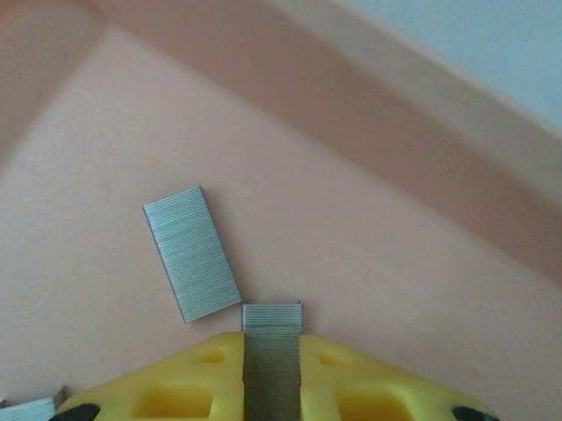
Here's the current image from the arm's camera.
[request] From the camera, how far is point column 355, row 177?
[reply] 10.1 centimetres
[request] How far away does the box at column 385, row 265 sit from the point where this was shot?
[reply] 10.1 centimetres
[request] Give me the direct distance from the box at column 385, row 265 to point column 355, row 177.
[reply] 2.1 centimetres
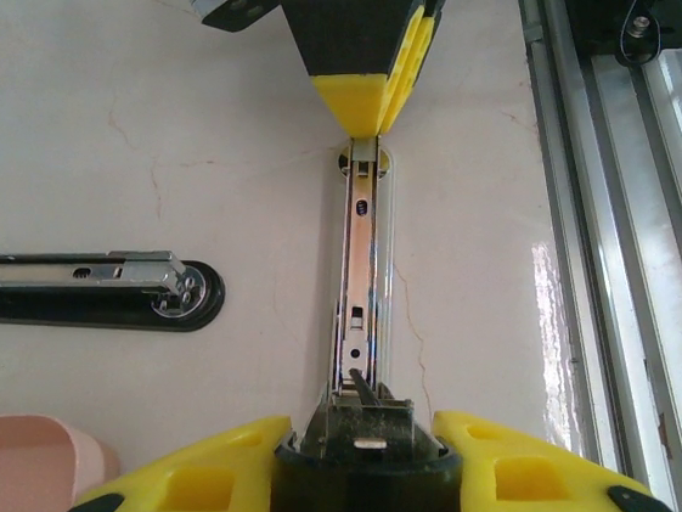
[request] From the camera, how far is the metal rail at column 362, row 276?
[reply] 21.6 centimetres
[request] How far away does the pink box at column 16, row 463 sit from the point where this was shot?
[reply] 21.8 centimetres
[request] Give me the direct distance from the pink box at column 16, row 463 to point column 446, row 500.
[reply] 22.9 centimetres
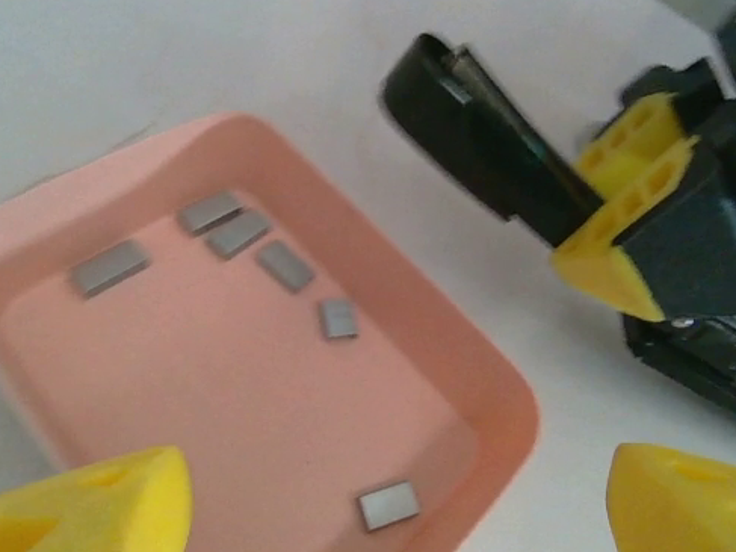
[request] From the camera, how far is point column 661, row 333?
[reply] 24.5 centimetres
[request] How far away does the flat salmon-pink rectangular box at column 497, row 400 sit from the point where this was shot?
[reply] 21.9 centimetres
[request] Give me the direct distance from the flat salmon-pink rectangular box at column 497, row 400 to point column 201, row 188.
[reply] 15.1 centimetres
